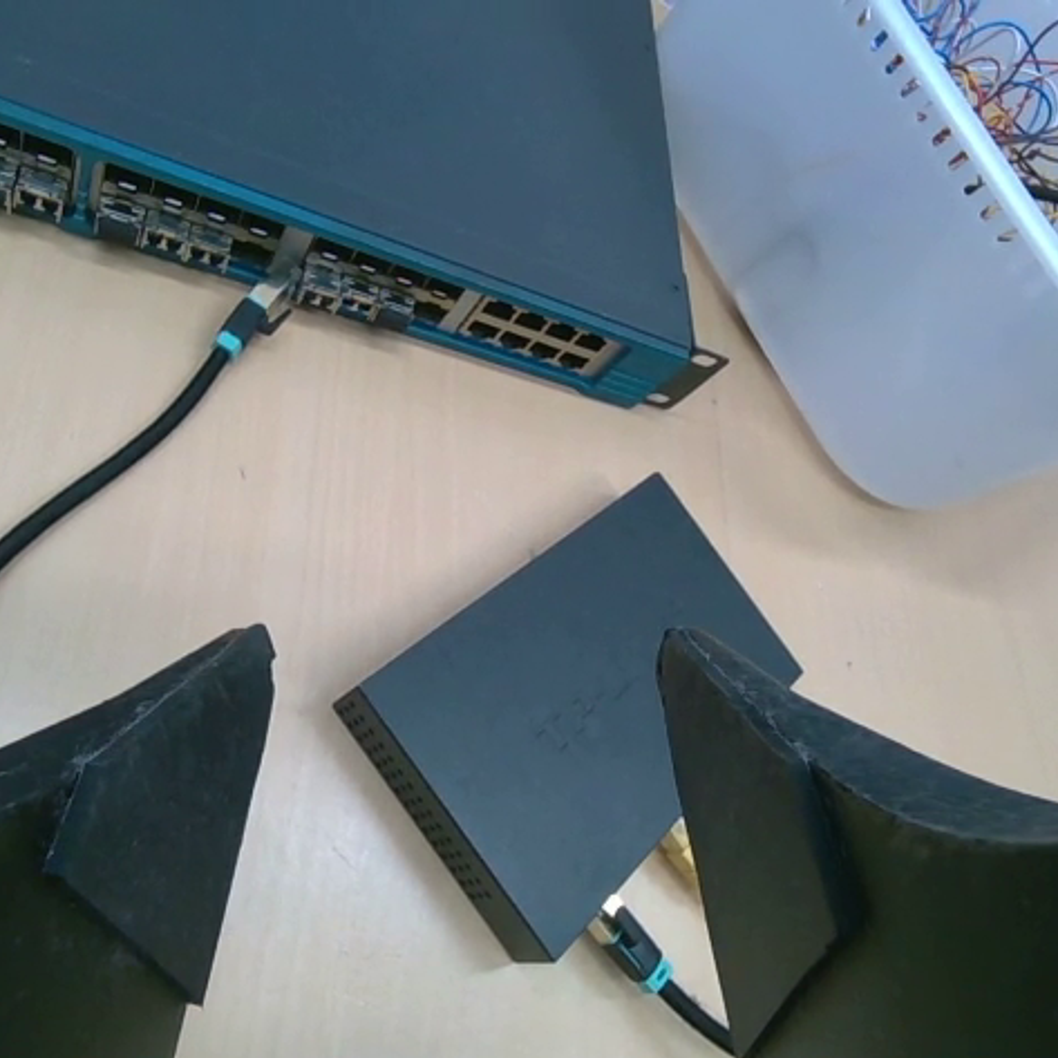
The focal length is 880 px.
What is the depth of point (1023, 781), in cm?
42.1
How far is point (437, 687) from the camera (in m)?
0.265
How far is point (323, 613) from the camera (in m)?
0.284
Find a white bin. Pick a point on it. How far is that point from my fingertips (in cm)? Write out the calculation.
Where the fingertips would meet: at (465, 645), depth: about 14.9 cm
White bin: at (953, 359), depth: about 36.2 cm
Forward = object depth - fingertip depth = 36.2 - 14.9 = 21.3 cm
Right of the fingertips: about 19.5 cm
Down from the fingertips: about -9.6 cm
Total distance = sqrt(forward^2 + right^2 + down^2) = sqrt(21.3^2 + 19.5^2 + (-9.6)^2) = 30.4 cm
